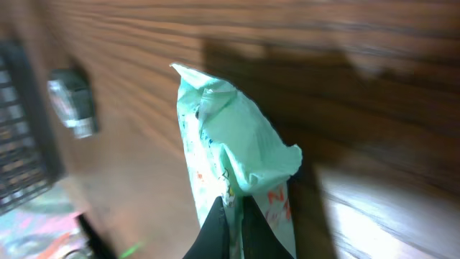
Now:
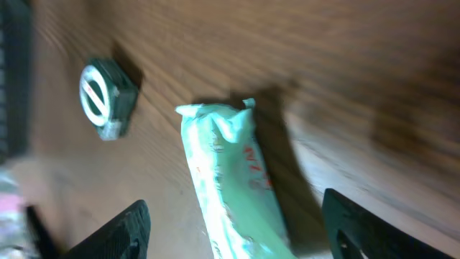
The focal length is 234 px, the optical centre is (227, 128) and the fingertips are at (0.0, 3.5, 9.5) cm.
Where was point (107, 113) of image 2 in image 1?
[72, 114]
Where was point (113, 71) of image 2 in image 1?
[66, 78]
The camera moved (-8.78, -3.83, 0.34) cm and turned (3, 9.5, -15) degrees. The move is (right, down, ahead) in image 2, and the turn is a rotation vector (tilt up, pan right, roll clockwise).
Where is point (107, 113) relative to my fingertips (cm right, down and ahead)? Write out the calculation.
Same point in image 1: (72, 114)
Lens distortion: small
With the camera's turn undone = (72, 114) rotated by (-3, -9.5, 15) degrees = (19, 75)
Parallax in x = 19 - 107 = -88 px
Pixels from centre = 19 - 227 = -208 px
Depth = (focal length * move right - pixels from centre * move ahead) / parallax = (234 * (-8.78) - (-208) * 0.34) / (-88) = (-2054.52 - (-70.72)) / (-88) = -1983.8 / (-88) = 22.5 cm
Right of the camera: about -11.7 cm
Down from the camera: about -1.5 cm
Offset = (right, down, depth) - fingertips = (-11.7, -1.5, 22.5) - (0.0, 3.5, 9.5) = (-11.7, -5.0, 13.0) cm
If I closed now, would that point be between the fingertips? no
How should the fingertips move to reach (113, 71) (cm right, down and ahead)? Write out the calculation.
Same point in image 1: (66, 78)
Lens distortion: small
With the camera's turn undone = (66, 78) rotated by (-3, -9.5, 15) degrees = (25, 35)
Parallax in x = 25 - 113 = -88 px
Pixels from centre = 25 - 227 = -202 px
Depth = (focal length * move right - pixels from centre * move ahead) / parallax = (234 * (-8.78) - (-202) * 0.34) / (-88) = (-2054.52 - (-68.68)) / (-88) = -1985.84 / (-88) = 22.6 cm
Right of the camera = (x - centre x) * depth / focal length = (113 - 227) * 22.6 / 234 = -11.0 cm
Down from the camera = (y - centre y) * depth / focal length = (71 - 128) * 22.6 / 234 = -5.5 cm
Offset = (right, down, depth) - fingertips = (-11.0, -5.5, 22.6) - (0.0, 3.5, 9.5) = (-11.0, -9.0, 13.1) cm
If I closed now, would that point be between the fingertips? no
